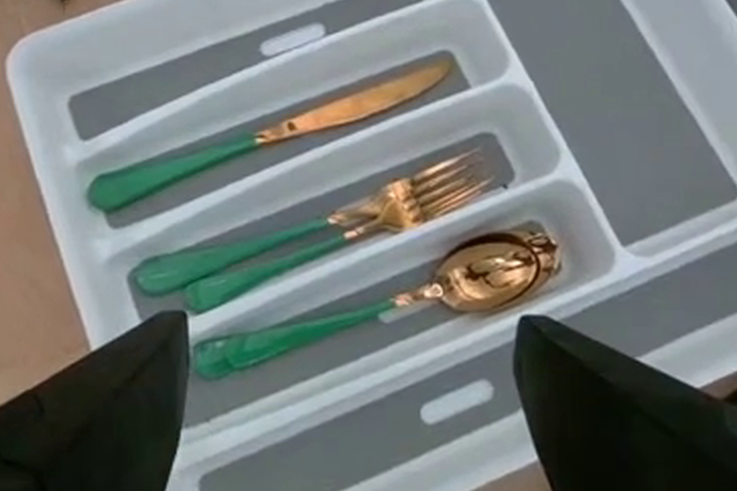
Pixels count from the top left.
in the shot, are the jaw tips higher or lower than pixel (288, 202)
Lower.
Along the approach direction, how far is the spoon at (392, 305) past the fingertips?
Roughly 22.7 centimeters.
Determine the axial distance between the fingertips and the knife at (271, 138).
Roughly 28.6 centimeters.
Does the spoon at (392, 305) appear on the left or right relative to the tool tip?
Right.
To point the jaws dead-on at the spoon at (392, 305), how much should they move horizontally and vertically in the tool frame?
4.3 centimeters to the right and 11.3 centimeters down.
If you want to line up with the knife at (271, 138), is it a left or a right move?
Left.
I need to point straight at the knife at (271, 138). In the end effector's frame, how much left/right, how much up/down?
2.4 centimeters to the left and 3.4 centimeters down.
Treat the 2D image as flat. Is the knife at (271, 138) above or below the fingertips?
Above.
